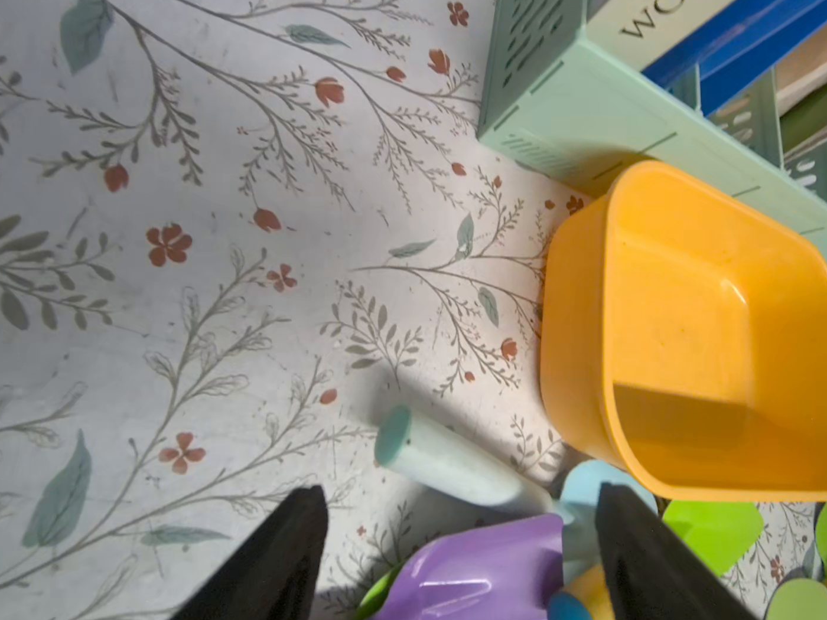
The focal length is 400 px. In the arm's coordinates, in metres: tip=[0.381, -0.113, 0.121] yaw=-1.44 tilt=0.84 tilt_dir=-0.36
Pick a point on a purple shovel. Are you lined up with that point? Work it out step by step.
Purple shovel: at (472, 584)
Going straight down, the gripper lands at: (350, 447)
Gap right in the picture ≈ 0.054 m
Gap up in the picture ≈ -0.057 m
Picture right, in the arm's axes = (cos(yaw), sin(yaw)) = (cos(-1.44), sin(-1.44)) = (0.130, -0.991)
Picture up, in the arm's axes = (-sin(yaw), cos(yaw)) = (0.991, 0.130)
Move = gap right × picture right + gap up × picture up = 0.054 × (0.130, -0.991) + (-0.057) × (0.991, 0.130) = (-0.049, -0.061) m
Target = tip + move = (0.381, -0.113) + (-0.049, -0.061) = (0.332, -0.174) m
Distance to move = √((-0.049)² + (-0.061)²) = 0.078 m
Lined up (within 0.02 m)? 0.078 ≥ 0.02, so no
